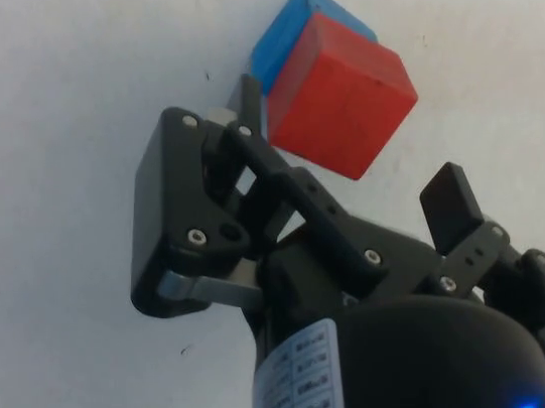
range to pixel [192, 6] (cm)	34.1
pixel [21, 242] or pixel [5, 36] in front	pixel [5, 36]
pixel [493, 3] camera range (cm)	34.2
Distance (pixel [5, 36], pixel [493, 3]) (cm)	27.1
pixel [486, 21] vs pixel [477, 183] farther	pixel [477, 183]
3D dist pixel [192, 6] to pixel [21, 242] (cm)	21.4
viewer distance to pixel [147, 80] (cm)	36.6
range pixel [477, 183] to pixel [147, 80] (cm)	22.4
